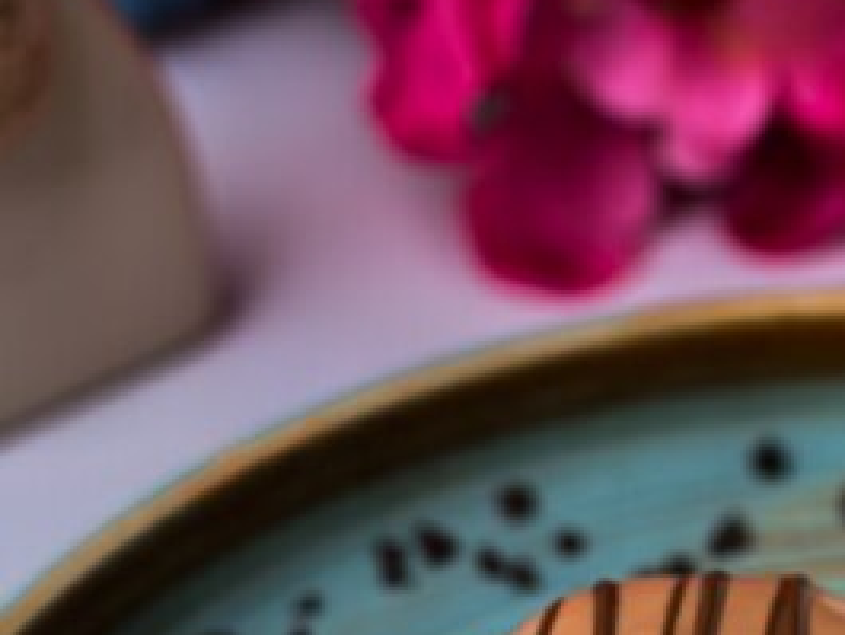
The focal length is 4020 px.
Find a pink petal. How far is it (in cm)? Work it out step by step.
Pixel: (562, 196)
Opposite edges: (559, 291), (562, 94)
Apparent size = √((562 - 559)² + (291 - 94)²) = 197 px
Actual size ≈ 3.1 cm
Distance from the camera = focal length × actual size / apparent size = 4020 × 3.1 / 197 = 63.3 cm
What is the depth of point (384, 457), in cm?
57.2
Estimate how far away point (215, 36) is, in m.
0.682
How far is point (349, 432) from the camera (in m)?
0.567
